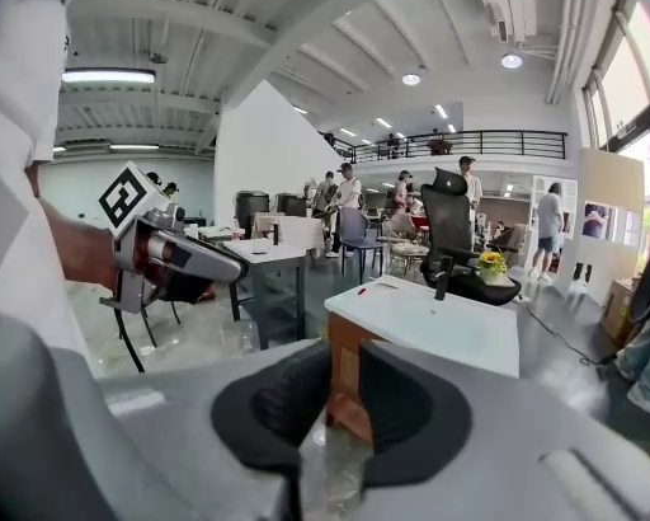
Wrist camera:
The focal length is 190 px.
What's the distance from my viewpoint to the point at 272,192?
386.8 cm
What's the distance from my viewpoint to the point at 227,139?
248.8 cm
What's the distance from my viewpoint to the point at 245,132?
296.0 cm
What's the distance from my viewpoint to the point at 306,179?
457.7 cm
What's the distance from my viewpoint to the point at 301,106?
599.4 cm
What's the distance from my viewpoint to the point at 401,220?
255.7 cm
